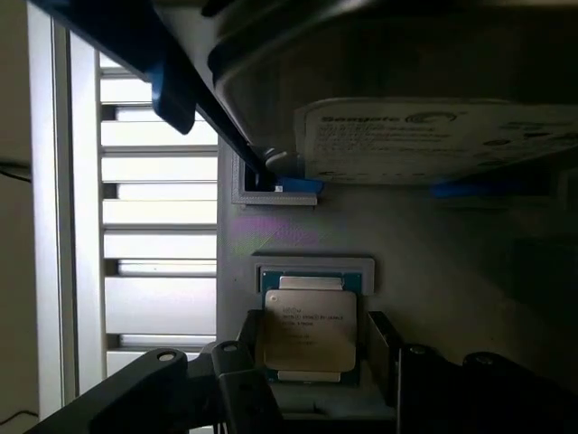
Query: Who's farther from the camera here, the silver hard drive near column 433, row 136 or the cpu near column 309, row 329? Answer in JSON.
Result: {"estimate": "cpu"}
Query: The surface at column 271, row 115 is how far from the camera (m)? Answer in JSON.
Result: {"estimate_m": 0.059}
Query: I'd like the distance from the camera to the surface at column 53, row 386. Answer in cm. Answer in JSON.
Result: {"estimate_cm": 18.5}
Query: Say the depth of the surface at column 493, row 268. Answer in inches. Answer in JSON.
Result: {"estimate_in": 6.6}
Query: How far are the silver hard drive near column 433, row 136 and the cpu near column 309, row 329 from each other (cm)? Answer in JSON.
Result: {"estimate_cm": 11.2}
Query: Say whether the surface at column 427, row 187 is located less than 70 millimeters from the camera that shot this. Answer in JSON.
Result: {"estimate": false}
